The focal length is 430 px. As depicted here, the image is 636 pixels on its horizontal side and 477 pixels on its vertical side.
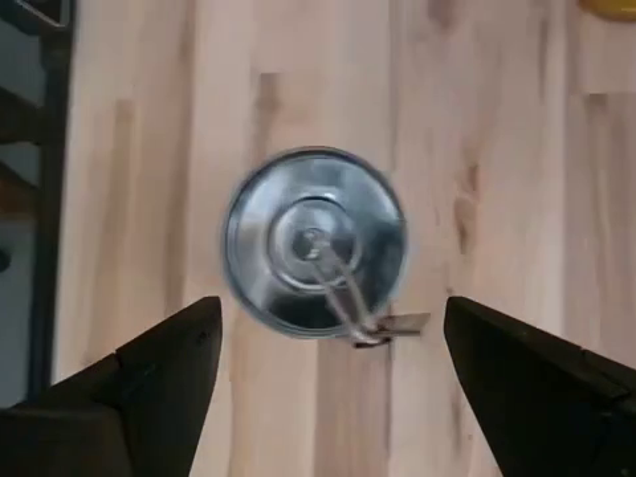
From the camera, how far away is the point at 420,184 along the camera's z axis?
253 mm

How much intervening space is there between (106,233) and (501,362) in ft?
0.906

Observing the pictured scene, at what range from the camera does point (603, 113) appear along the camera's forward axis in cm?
23.8

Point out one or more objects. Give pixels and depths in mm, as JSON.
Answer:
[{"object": "silver cup", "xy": [314, 241], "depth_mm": 170}]

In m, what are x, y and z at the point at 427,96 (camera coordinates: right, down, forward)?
(0.064, -0.084, 0.255)

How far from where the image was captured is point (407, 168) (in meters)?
0.255

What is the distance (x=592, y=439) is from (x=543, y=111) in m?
0.224

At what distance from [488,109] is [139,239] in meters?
0.234

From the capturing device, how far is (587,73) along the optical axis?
0.787 ft

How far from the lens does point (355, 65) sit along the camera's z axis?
0.866 feet

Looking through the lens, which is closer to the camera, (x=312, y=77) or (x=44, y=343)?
(x=312, y=77)

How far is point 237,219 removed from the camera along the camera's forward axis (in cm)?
17.6

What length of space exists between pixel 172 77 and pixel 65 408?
0.901 ft

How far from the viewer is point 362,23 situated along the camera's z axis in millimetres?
264

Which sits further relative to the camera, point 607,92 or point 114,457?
point 607,92

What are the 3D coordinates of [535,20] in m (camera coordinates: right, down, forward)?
(0.123, -0.124, 0.246)

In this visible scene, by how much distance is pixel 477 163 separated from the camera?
248 mm

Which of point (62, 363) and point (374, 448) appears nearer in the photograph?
point (374, 448)
